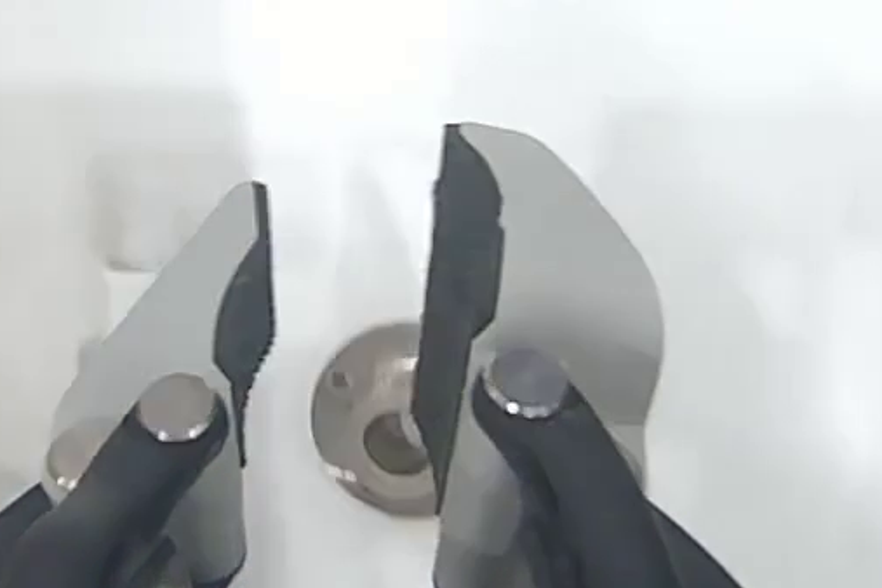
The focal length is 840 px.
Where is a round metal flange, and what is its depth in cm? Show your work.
Location: (364, 395)
Edge pixels: (360, 335), (378, 508)
Apparent size = √((378 − 360)² + (508 − 335)²) = 174 px
Physical size ≈ 4.6 cm
Depth = focal length × physical size ÷ apparent size = 840 × 4.6 ÷ 174 = 22.2 cm
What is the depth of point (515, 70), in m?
0.221
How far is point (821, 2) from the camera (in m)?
0.202
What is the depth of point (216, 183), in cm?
24.3
